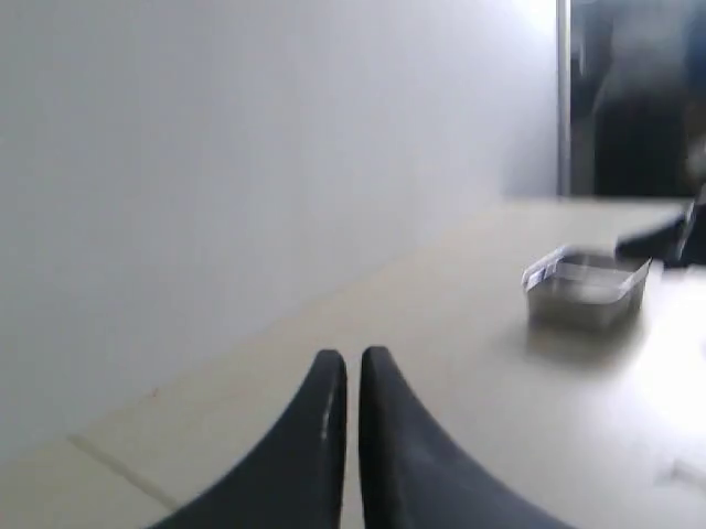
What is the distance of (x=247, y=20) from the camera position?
0.853 m

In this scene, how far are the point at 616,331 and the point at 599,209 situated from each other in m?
0.757

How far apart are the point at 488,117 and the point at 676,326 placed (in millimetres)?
931

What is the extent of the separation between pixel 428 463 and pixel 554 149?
2119 millimetres

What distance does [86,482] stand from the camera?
24.43 inches

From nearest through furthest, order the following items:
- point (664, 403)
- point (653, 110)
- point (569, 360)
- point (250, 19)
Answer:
point (664, 403) < point (569, 360) < point (250, 19) < point (653, 110)

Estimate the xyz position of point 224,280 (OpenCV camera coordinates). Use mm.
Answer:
(-202, 62, 869)

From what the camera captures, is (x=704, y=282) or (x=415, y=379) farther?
(x=704, y=282)

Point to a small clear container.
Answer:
[586, 288]

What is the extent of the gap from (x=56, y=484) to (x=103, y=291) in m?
0.230

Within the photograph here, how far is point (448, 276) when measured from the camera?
3.684ft

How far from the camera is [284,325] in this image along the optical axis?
38.64 inches

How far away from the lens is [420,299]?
3.332 feet

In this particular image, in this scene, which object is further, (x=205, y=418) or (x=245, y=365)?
(x=245, y=365)

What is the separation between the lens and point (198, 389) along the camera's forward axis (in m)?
0.793

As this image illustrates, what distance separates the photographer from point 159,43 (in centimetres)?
73.9

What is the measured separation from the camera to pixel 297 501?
6.4 centimetres

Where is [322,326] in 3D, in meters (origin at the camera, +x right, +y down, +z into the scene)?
(-0.050, 0.150, 0.952)
